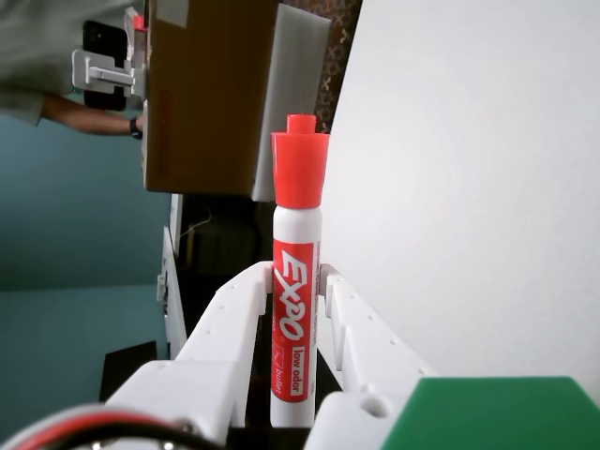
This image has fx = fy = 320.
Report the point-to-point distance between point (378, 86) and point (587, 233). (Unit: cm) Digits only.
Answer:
22.5
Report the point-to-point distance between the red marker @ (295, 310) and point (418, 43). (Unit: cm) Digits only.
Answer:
25.6
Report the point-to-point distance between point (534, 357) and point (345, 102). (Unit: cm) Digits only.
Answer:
30.6
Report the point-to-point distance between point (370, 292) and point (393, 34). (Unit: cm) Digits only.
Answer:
25.6
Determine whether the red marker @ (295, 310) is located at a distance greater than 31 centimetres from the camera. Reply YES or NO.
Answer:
NO
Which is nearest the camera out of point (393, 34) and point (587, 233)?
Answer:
point (587, 233)
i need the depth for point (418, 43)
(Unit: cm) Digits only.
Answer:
27.8
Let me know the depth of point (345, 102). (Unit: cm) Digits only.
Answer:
38.3
